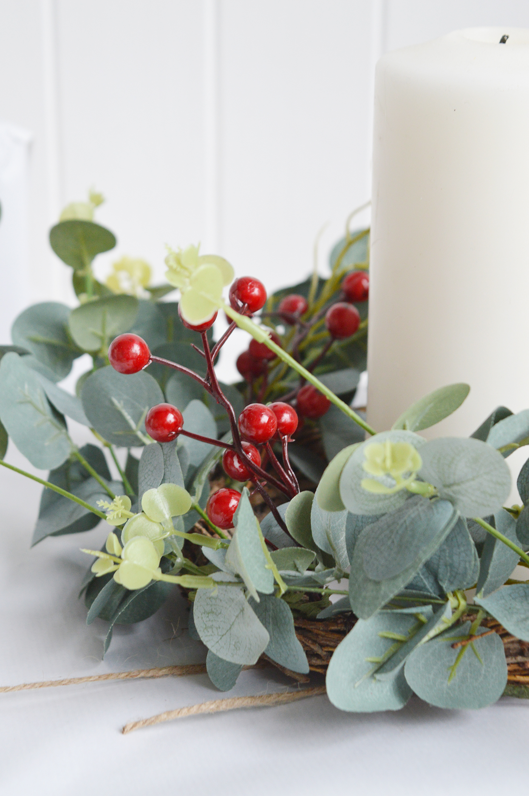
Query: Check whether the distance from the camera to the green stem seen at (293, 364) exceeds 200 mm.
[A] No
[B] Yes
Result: B
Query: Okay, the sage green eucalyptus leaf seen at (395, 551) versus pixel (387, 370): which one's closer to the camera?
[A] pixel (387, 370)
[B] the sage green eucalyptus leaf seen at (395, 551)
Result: B
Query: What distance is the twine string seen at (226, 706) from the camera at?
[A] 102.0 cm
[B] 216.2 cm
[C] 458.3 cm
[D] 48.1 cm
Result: D
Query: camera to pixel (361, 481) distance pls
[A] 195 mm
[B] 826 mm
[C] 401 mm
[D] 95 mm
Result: C
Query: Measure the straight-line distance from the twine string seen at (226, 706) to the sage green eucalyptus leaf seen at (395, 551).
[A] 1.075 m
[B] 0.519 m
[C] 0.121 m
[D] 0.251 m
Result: C
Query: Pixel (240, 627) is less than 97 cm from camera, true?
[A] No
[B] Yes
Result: B
